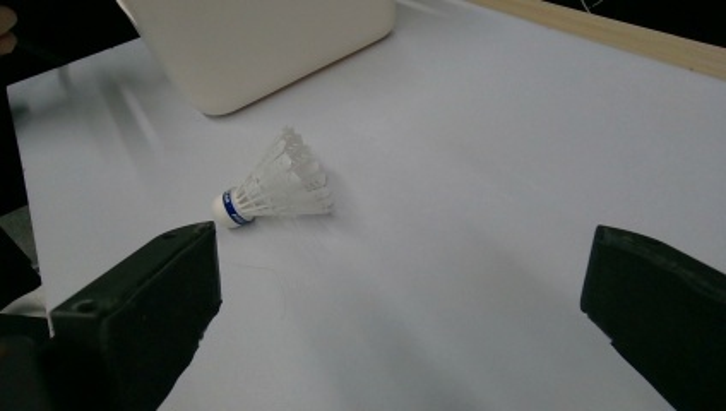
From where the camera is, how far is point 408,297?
21.2cm

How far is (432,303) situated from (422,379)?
4.1 centimetres

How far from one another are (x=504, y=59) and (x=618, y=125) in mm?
128

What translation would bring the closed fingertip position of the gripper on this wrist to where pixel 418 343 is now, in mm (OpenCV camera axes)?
(21, 66, 82)

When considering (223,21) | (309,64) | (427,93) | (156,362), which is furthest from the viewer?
(309,64)

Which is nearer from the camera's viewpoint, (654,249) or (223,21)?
(654,249)

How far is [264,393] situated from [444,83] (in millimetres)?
292

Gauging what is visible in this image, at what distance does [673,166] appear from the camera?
24.5 centimetres

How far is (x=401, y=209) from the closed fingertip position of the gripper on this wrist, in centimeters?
14.4

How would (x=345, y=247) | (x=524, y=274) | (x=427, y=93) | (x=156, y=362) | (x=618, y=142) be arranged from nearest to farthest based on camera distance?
(x=156, y=362) < (x=524, y=274) < (x=345, y=247) < (x=618, y=142) < (x=427, y=93)

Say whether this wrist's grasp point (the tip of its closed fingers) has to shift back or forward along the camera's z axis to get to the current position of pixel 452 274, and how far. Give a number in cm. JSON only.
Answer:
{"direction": "forward", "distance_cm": 10.4}

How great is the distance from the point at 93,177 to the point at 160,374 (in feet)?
1.11

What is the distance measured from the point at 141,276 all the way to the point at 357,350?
151 millimetres

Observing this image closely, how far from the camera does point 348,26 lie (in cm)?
37.4

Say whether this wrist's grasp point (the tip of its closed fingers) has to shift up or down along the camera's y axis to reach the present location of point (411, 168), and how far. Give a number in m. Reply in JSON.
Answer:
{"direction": "up", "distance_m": 0.034}

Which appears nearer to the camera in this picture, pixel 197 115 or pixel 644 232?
pixel 644 232

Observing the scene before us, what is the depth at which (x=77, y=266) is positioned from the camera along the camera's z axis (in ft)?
0.88

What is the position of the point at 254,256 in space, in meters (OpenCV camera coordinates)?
(-0.072, 0.034, 0.249)

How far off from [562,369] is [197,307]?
0.562ft

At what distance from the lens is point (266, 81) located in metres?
0.35

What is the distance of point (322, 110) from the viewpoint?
346 millimetres

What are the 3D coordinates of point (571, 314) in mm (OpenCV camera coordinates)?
(108, 56, 191)

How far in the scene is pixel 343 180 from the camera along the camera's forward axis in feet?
0.92

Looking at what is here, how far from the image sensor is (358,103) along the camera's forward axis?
0.35 m

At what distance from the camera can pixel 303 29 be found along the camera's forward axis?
346 millimetres

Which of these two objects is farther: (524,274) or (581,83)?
(581,83)

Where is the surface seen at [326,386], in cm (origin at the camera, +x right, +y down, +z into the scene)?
(-1.8, 9.2, 18.8)
